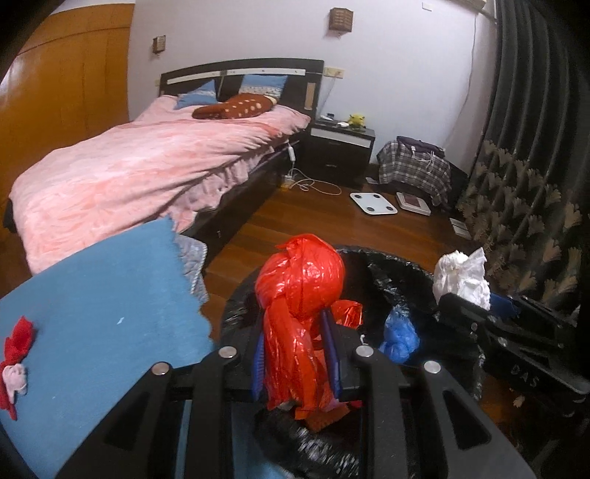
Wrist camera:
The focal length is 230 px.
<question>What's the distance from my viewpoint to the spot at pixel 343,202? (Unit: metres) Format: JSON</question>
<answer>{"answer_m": 1.53}</answer>
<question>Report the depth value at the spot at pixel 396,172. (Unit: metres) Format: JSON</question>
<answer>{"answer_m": 1.59}</answer>
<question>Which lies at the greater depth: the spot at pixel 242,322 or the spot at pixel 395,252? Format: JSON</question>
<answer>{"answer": "spot at pixel 395,252"}</answer>
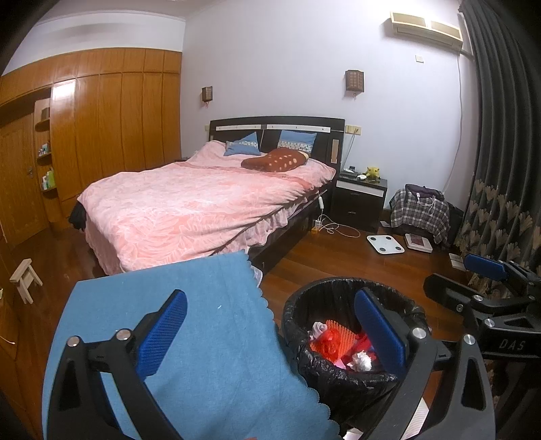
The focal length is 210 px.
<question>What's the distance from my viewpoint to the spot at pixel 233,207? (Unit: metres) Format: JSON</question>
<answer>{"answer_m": 0.99}</answer>
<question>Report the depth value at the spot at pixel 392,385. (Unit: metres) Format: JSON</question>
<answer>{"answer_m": 0.23}</answer>
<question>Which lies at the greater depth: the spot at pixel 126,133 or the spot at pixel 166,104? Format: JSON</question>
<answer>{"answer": "spot at pixel 166,104"}</answer>
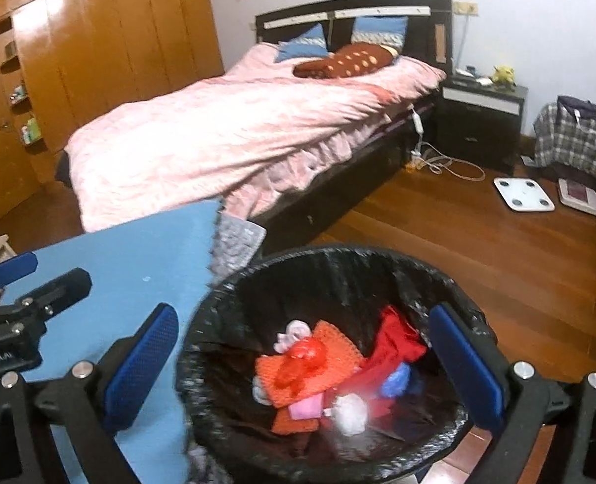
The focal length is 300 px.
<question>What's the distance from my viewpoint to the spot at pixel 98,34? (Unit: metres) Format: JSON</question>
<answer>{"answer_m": 2.01}</answer>
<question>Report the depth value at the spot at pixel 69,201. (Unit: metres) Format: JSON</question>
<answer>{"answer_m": 2.14}</answer>
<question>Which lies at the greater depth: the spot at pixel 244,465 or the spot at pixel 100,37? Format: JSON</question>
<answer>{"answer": "spot at pixel 100,37"}</answer>
